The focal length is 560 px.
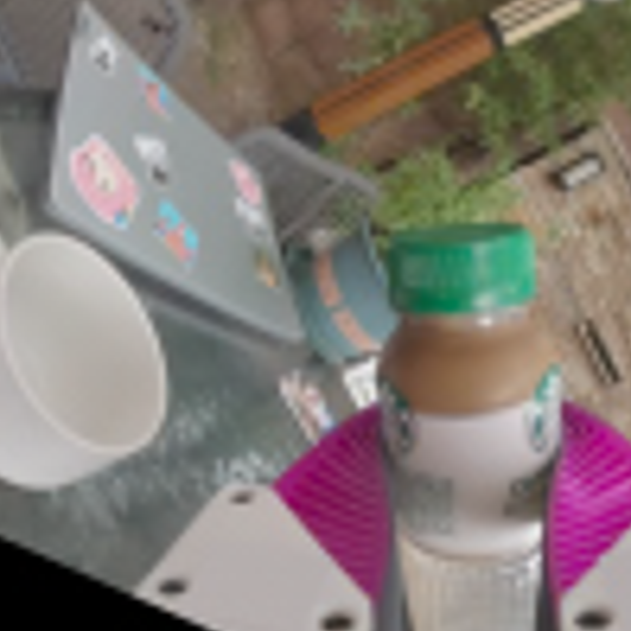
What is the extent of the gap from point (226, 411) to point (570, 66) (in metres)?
2.635

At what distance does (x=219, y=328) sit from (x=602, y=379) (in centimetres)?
323.3

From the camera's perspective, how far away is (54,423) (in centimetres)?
17.3

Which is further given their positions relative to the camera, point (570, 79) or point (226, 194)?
point (570, 79)

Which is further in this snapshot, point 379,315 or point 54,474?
point 379,315

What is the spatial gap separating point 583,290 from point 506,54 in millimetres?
1463

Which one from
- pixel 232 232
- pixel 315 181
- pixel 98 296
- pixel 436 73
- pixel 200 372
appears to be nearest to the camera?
pixel 98 296

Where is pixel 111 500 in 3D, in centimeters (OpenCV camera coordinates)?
(-11.9, 10.8, 28.4)

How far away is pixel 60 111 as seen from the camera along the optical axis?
0.345 meters

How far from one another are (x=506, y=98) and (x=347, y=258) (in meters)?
2.316

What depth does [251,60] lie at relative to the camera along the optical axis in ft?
10.555

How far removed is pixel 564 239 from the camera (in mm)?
2937

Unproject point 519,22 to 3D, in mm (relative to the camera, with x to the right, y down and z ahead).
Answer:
(867, -1288, 2100)

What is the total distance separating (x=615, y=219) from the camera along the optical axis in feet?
9.233

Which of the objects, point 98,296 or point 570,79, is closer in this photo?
point 98,296

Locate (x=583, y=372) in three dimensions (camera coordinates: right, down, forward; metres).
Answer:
(1.596, 0.408, 3.148)

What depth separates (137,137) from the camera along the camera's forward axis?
434mm

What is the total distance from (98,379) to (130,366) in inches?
0.68

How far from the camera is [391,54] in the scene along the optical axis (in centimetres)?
240.1

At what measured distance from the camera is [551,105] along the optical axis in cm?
240.5

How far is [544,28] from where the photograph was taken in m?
2.145

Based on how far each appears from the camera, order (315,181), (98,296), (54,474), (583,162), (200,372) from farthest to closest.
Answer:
(583,162), (315,181), (200,372), (98,296), (54,474)

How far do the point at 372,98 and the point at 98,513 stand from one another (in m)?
2.379
